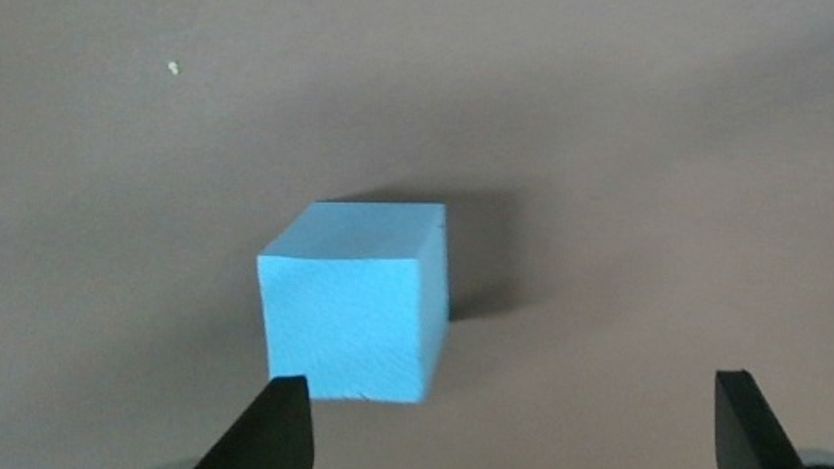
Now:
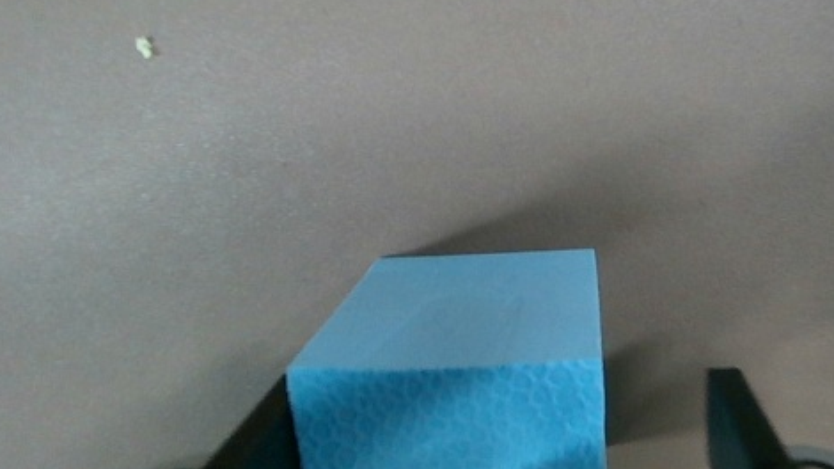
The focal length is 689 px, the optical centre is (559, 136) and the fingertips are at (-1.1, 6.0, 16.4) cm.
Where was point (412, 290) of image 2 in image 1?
[331, 221]
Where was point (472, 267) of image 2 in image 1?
[373, 209]
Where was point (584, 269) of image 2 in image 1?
[434, 215]
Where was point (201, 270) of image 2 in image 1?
[202, 203]
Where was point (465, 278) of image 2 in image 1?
[365, 216]
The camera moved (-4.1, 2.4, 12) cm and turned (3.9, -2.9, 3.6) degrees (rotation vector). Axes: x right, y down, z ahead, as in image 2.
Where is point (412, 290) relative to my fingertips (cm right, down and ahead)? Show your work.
In image 1: (331, 221)
Lens distortion: small
With the camera's turn undone = (331, 221) rotated by (-3.9, 2.9, -3.6) degrees = (374, 280)
Shift in x = 374 - 412 = -38 px
Pixels from centre = 374 - 559 = -185 px
Depth = (focal length · move right - pixels from centre · move ahead) / shift = (689 · (-4.1) - (-185) · 12) / (-38) = (-2824.9 - (-2220)) / (-38) = -604.9 / (-38) = 15.9 cm
Right of the camera = (x - centre x) · depth / focal length = (412 - 559) · 15.9 / 689 = -3.4 cm
Down from the camera = (y - centre y) · depth / focal length = (290 - 136) · 15.9 / 689 = 3.6 cm
Offset = (right, down, depth) - fingertips = (-3.4, 3.6, 15.9) - (-1.1, 6.0, 16.4) = (-2.3, -2.4, -0.5) cm
Between the fingers? no
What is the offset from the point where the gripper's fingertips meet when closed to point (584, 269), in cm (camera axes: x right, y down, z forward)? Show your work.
In image 1: (434, 215)
Lens distortion: small
With the camera's turn undone = (434, 215) rotated by (-3.9, 2.9, -3.6) degrees = (475, 269)
Shift in x = 475 - 584 = -109 px
Pixels from centre = 475 - 559 = -84 px
Depth = (focal length · move right - pixels from centre · move ahead) / shift = (689 · (-4.1) - (-84) · 12) / (-109) = (-2824.9 - (-1008)) / (-109) = -1816.9 / (-109) = 16.7 cm
Right of the camera = (x - centre x) · depth / focal length = (584 - 559) · 16.7 / 689 = 0.6 cm
Down from the camera = (y - centre y) · depth / focal length = (269 - 136) · 16.7 / 689 = 3.2 cm
Offset = (right, down, depth) - fingertips = (0.6, 3.2, 16.7) - (-1.1, 6.0, 16.4) = (1.7, -2.8, 0.3) cm
Between the fingers? no
